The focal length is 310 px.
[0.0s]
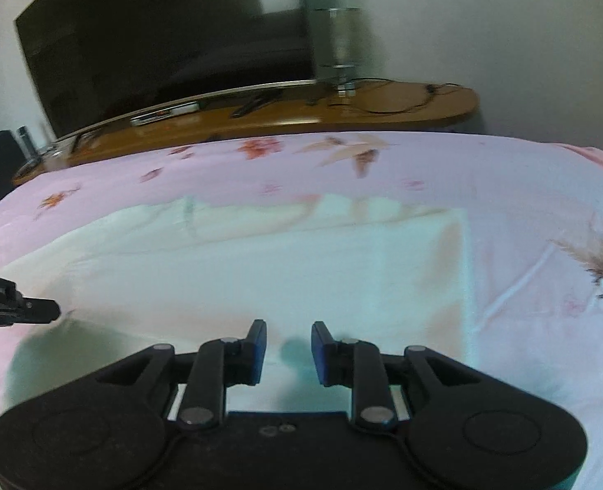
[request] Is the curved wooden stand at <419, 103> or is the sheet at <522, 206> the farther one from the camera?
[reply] the curved wooden stand
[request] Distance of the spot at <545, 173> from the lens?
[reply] 29.9 cm
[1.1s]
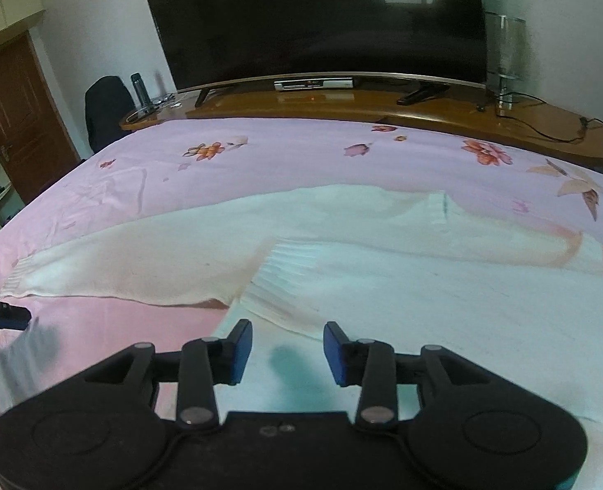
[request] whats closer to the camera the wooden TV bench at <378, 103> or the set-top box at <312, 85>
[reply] the wooden TV bench
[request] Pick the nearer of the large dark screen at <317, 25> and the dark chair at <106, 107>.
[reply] the large dark screen
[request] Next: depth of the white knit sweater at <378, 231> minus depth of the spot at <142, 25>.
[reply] -100.4 cm
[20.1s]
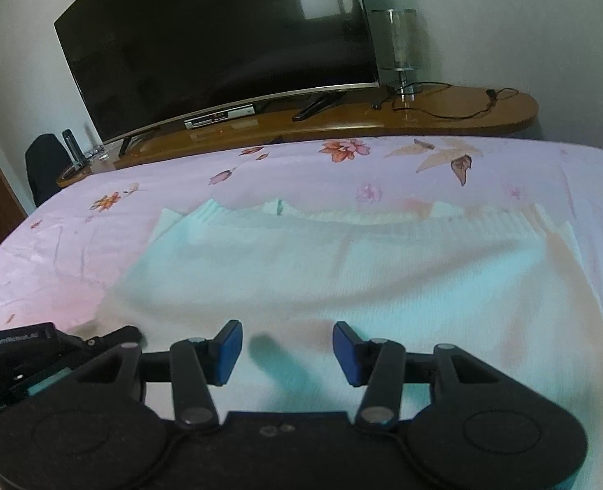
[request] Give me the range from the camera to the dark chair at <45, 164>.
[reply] 157.9 cm
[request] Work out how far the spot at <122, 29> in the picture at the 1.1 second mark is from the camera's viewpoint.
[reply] 131.7 cm
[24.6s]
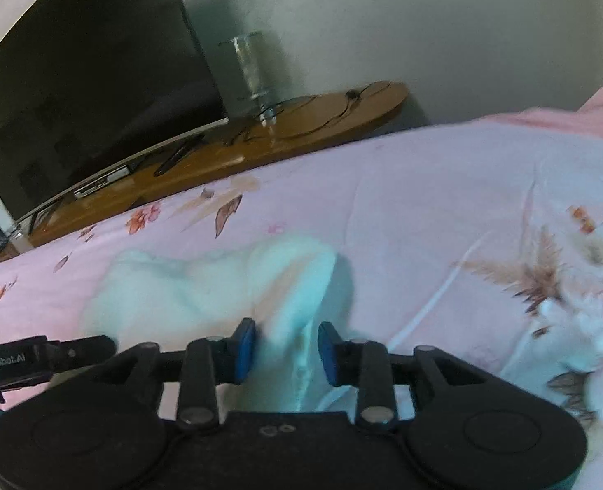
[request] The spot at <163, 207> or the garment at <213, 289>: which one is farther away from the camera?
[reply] the spot at <163, 207>
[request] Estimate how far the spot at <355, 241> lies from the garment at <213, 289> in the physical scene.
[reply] 11.1 cm
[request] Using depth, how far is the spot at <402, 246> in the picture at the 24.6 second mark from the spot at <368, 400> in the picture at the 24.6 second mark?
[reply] 16.9 cm
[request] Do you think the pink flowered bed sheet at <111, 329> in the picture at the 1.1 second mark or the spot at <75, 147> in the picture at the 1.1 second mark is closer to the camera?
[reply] the pink flowered bed sheet at <111, 329> in the picture at the 1.1 second mark
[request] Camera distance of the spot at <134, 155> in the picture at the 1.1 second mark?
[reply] 50.0 cm
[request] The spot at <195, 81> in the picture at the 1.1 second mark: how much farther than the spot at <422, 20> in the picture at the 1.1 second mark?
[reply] 49.0 cm
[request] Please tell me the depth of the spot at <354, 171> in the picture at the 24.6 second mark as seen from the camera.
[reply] 31.6 cm
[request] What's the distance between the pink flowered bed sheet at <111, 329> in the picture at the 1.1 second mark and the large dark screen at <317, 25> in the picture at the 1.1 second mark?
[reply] 89.0 cm
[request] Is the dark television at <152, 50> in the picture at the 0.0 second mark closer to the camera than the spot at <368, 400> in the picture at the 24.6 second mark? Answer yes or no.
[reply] no
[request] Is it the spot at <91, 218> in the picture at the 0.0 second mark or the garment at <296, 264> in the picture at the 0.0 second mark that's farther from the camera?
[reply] the spot at <91, 218> in the picture at the 0.0 second mark
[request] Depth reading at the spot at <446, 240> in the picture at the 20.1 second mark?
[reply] 21.9 cm
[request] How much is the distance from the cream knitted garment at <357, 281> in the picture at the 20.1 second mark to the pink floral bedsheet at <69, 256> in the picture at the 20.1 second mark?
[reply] 38.4 cm
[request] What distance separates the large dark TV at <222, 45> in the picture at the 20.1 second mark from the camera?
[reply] 74.2 cm
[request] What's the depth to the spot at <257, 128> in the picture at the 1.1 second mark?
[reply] 46.9 cm
